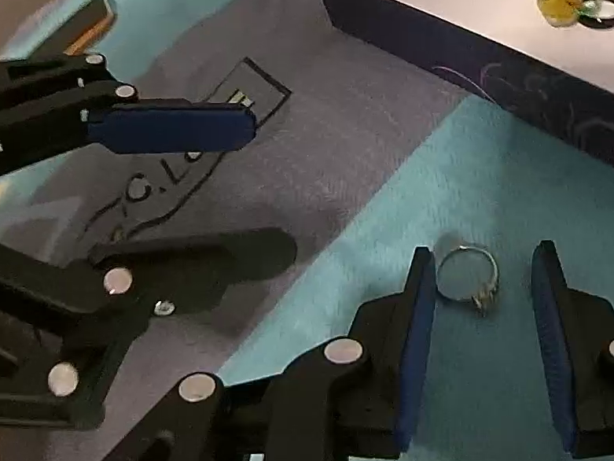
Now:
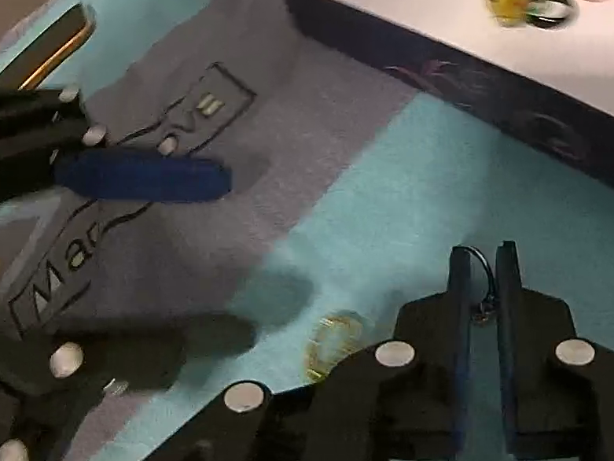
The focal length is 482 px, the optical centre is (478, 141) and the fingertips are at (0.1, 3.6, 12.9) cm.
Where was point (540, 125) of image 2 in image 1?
[598, 132]
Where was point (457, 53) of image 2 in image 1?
[510, 53]
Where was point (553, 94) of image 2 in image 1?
[612, 98]
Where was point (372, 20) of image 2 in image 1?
[415, 16]
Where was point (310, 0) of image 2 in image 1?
out of view
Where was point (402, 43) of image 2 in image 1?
[447, 41]
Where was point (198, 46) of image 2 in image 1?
[226, 40]
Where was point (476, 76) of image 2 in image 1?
[529, 79]
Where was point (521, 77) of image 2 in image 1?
[577, 80]
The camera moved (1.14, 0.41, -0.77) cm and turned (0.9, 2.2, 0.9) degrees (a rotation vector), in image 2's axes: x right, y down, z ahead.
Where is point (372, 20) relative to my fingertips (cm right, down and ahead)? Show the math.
Same point in image 1: (415, 16)
Lens distortion: too large to triangulate
Depth by eye: about 16.3 cm
Right of the camera: about -3.7 cm
Down from the camera: about -4.2 cm
Offset = (right, down, depth) - fingertips = (-3.7, -4.2, 16.3) - (0.1, 3.6, 12.9) = (-3.8, -7.8, 3.4) cm
Would the fingertips close on that exact spot? no
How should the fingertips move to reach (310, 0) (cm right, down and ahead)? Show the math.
Same point in image 1: out of view, so can't triangulate
Depth by eye: about 18.1 cm
Right of the camera: about -6.8 cm
Down from the camera: about -5.7 cm
Offset = (right, down, depth) - fingertips = (-6.8, -5.7, 18.1) - (0.1, 3.6, 12.9) = (-6.9, -9.3, 5.2) cm
Would the fingertips close on that exact spot? no
